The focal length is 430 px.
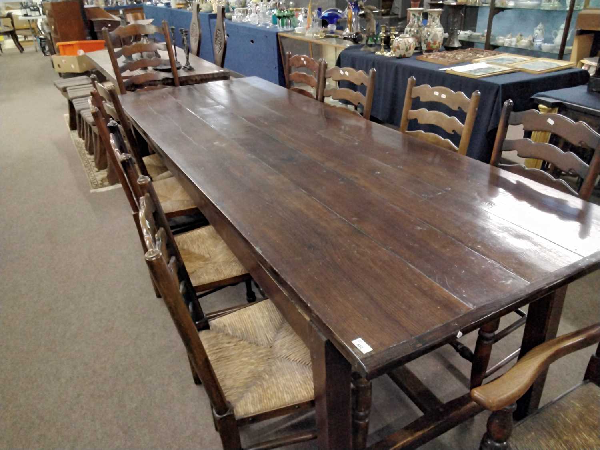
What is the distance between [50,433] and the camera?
1458 mm

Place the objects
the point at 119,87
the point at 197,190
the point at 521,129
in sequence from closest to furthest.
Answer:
1. the point at 197,190
2. the point at 119,87
3. the point at 521,129

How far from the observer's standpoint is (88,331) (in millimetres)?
1883

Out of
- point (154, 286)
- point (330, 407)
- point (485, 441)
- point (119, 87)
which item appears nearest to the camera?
point (485, 441)

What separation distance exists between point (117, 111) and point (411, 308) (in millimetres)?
1970

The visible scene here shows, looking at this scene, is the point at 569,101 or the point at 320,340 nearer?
the point at 320,340

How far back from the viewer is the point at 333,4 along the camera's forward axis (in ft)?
18.0

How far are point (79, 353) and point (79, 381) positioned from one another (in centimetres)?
16

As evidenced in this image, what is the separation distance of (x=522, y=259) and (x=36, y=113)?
5.69 metres

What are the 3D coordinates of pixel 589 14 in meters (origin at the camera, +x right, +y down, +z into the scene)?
(2.03, -1.48, 3.01)

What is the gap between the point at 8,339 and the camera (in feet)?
6.13

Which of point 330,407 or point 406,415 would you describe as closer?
point 330,407

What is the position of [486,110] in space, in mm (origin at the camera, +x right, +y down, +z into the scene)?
(1076, -662, 2465)

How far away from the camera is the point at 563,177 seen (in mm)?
2746

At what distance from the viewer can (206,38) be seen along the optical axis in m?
6.06

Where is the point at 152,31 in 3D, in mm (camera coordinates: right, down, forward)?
(-1052, -1378, 3049)

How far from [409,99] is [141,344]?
156 centimetres

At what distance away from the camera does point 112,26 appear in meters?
6.28

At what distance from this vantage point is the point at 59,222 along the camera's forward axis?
109 inches

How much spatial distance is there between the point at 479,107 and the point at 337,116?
1.04 meters

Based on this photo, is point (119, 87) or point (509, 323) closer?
point (509, 323)

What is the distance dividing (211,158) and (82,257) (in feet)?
4.15

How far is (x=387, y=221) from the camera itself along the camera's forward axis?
1.13 meters
